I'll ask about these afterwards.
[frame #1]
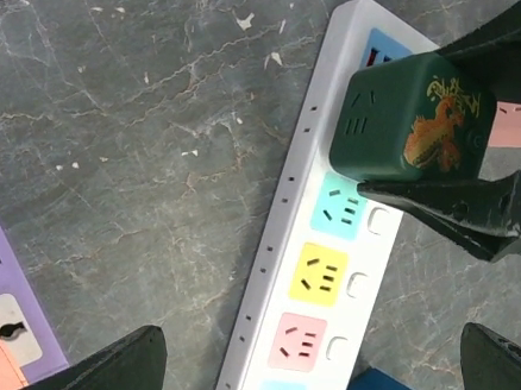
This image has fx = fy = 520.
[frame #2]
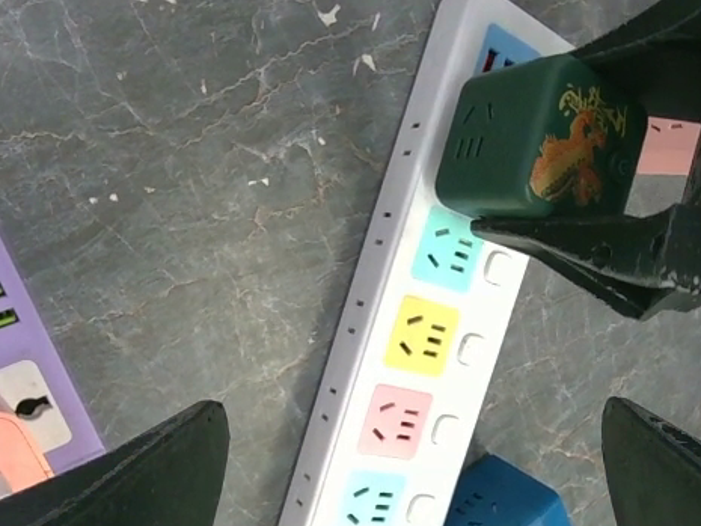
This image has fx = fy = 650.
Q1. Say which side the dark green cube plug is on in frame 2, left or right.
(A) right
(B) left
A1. (A) right

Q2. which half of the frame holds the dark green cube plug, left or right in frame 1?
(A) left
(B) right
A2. (B) right

